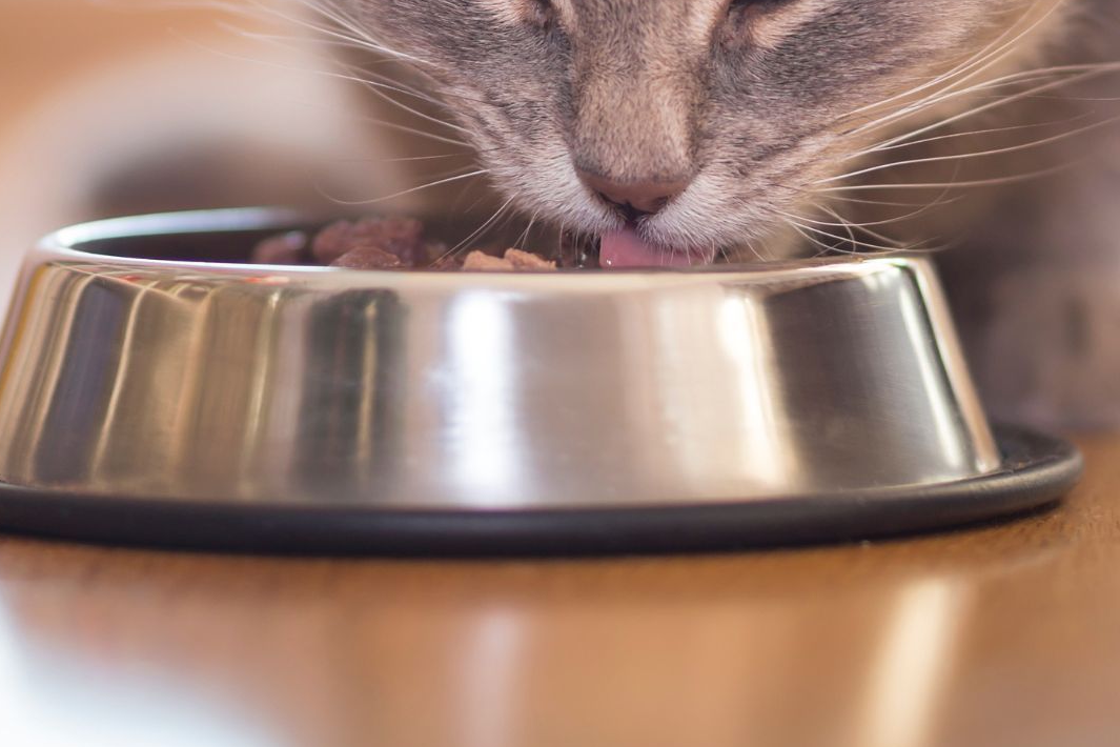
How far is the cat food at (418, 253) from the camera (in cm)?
54.8
